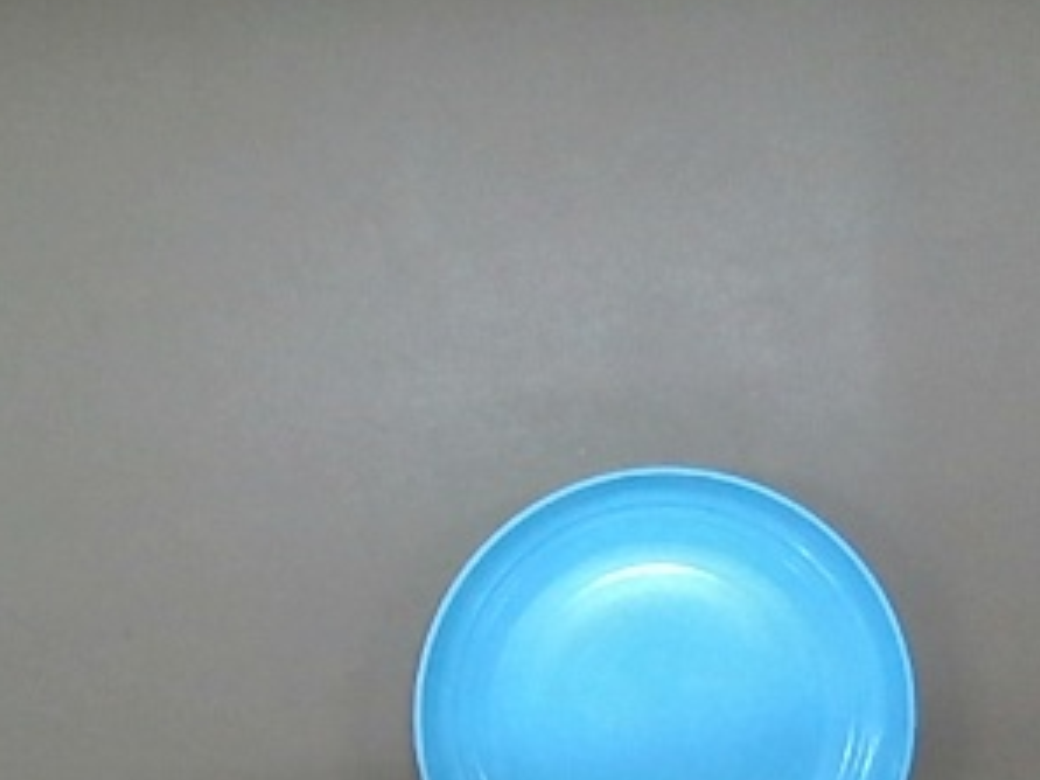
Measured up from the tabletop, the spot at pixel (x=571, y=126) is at 0.000 m.
